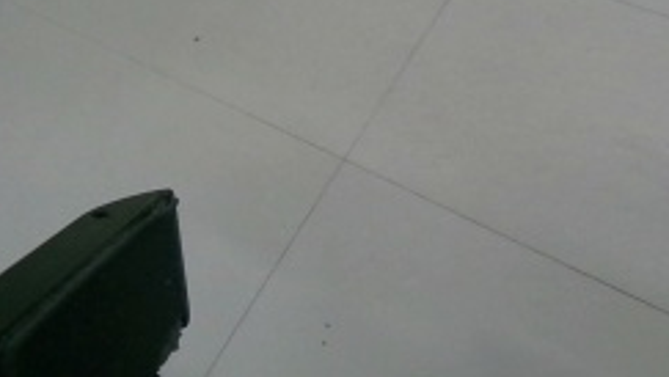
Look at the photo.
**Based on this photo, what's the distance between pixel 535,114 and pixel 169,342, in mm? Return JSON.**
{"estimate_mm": 135}

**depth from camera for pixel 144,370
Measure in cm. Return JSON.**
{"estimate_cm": 8}

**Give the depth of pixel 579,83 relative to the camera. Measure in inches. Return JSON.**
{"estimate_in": 7}

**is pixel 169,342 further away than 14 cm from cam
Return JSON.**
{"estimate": false}

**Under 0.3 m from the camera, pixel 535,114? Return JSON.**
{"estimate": true}

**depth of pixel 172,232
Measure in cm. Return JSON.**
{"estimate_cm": 9}

